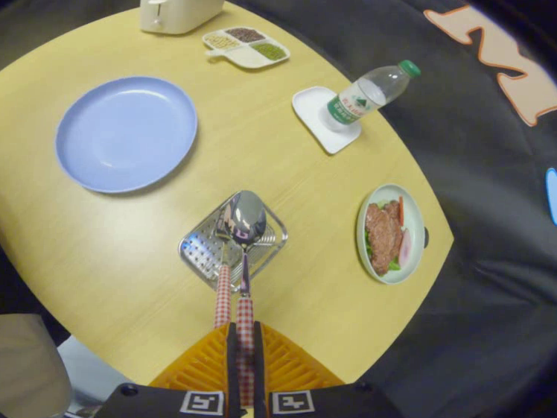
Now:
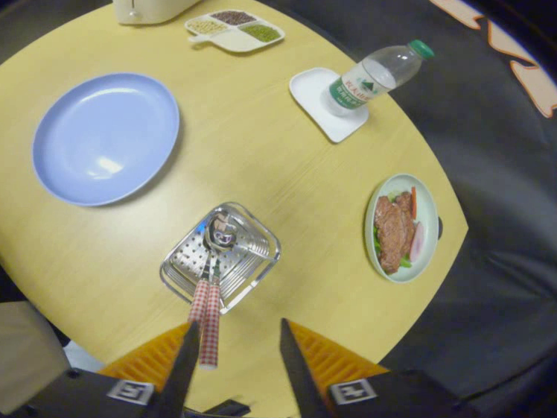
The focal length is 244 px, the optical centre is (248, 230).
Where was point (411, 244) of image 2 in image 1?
[399, 248]
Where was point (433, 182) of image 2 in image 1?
[418, 193]
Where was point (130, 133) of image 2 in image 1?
[149, 132]
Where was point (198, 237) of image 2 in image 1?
[207, 229]
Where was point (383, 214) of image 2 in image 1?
[373, 219]
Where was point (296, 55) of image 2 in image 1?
[299, 74]
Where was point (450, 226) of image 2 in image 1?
[436, 236]
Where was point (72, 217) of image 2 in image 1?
[85, 206]
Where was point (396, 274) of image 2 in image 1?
[386, 276]
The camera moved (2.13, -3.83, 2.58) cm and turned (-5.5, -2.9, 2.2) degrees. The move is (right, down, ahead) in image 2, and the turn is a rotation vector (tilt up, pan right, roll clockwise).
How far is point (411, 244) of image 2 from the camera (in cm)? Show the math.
Match in image 1: (399, 248)
Lens distortion: too large to triangulate
Depth ≈ 34.5 cm
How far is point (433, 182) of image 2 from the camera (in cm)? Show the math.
Match in image 1: (418, 193)
Lens distortion: too large to triangulate
Depth ≈ 40.8 cm
